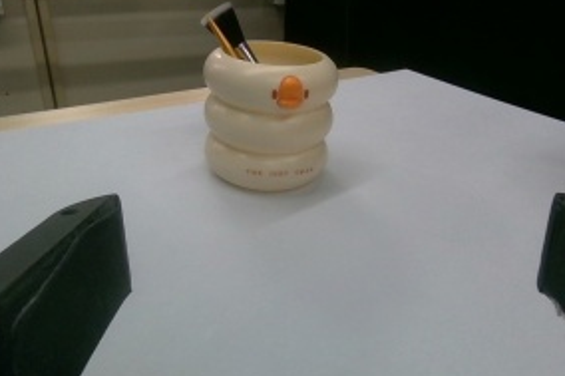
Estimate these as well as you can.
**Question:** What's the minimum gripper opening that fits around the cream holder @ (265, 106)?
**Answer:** 10 centimetres

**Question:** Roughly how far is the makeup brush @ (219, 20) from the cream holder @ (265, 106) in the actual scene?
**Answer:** 8 centimetres

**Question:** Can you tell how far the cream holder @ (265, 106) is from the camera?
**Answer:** 30 centimetres

